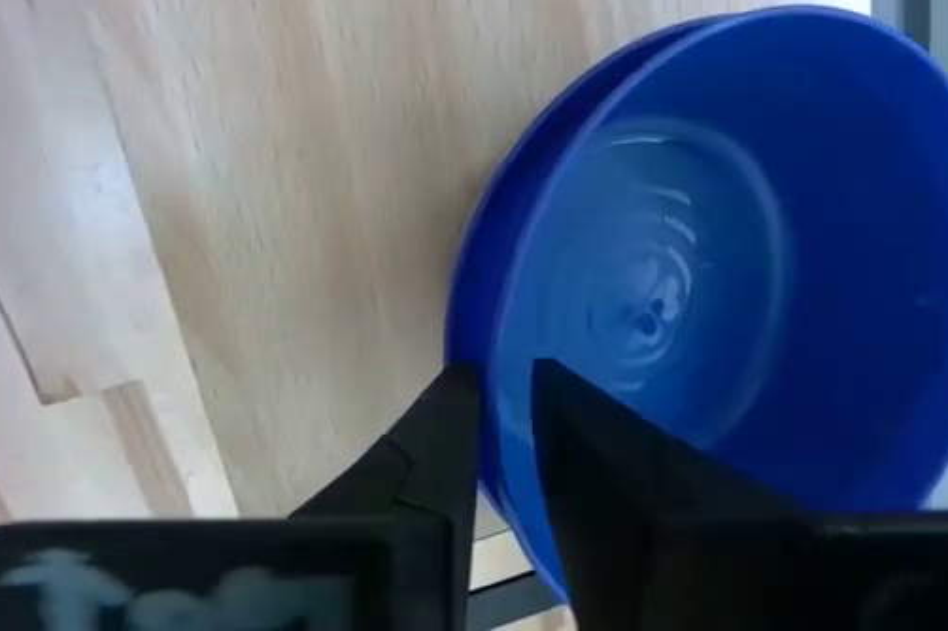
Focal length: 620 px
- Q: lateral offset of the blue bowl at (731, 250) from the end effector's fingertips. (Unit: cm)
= right 6.0
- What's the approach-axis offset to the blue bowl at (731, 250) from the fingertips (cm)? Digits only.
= 5.7
